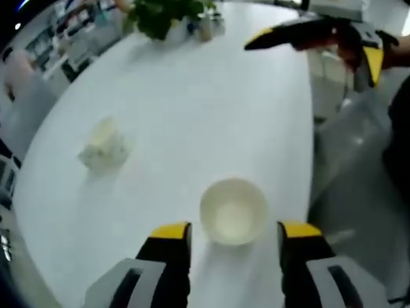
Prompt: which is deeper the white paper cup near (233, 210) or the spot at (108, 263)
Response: I'd go with the spot at (108, 263).

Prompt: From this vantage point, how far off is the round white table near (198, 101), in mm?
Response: Maybe 396 millimeters.

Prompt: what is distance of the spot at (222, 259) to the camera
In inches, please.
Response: 8.7 inches from the camera.

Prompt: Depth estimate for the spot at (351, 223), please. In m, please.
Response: Roughly 0.167 meters from the viewpoint.

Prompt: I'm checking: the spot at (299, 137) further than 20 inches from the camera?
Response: nope

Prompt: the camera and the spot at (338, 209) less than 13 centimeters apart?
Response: nope

